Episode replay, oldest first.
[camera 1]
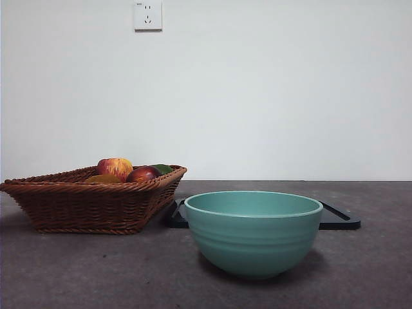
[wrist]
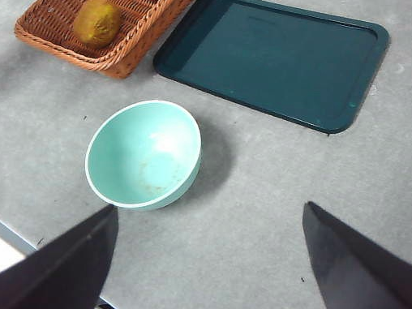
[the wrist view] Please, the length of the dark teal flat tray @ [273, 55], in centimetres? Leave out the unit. 26.9
